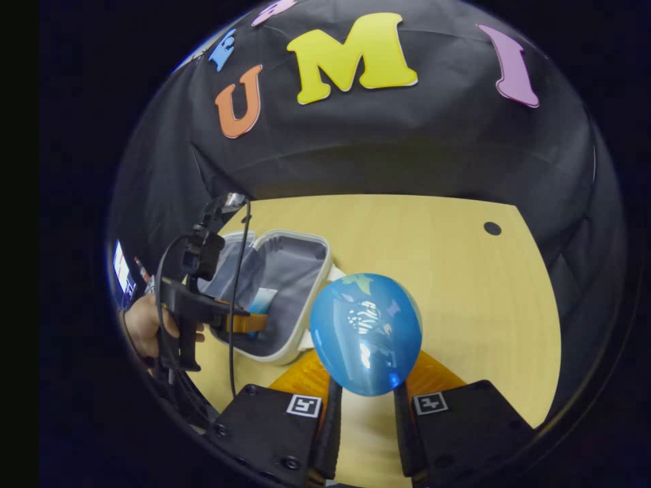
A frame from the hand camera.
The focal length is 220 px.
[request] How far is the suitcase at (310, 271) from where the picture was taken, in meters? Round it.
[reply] I'd say 0.47 meters.
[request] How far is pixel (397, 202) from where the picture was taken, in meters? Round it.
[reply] I'd say 0.63 meters.
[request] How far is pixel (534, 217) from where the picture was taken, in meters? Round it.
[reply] I'd say 0.52 meters.
